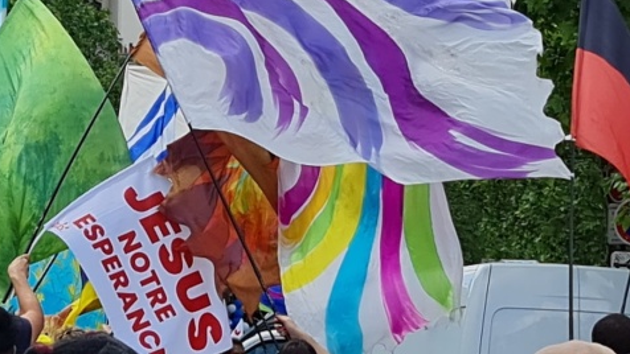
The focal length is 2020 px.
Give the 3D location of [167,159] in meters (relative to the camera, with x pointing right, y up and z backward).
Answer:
(-0.67, 0.08, -9.12)

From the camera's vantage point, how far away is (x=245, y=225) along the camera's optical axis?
371 inches

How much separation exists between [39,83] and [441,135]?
274 centimetres

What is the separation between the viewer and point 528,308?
1412 cm

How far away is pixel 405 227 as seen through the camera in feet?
29.9

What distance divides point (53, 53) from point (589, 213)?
49.0 ft

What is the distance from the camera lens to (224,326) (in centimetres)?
862

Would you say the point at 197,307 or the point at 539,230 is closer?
the point at 197,307

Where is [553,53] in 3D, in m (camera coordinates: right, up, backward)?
(2.25, 1.17, -19.22)

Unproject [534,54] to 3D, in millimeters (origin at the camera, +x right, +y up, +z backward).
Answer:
(964, 540, -8967)

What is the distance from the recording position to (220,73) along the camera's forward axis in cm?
861

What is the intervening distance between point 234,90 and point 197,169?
2.27 feet

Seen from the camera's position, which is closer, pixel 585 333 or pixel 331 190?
pixel 331 190

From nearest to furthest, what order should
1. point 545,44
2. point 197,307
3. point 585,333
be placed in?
point 197,307
point 585,333
point 545,44

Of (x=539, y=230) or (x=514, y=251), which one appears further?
(x=514, y=251)

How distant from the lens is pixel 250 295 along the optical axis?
8933 mm

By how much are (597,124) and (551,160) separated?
0.37 meters

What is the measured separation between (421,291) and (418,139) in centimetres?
70

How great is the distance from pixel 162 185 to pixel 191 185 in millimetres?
178

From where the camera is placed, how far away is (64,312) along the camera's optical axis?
1100 cm

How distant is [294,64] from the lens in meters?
8.84

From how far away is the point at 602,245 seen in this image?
2563cm

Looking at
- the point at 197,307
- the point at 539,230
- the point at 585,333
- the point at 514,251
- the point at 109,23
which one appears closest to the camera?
the point at 197,307
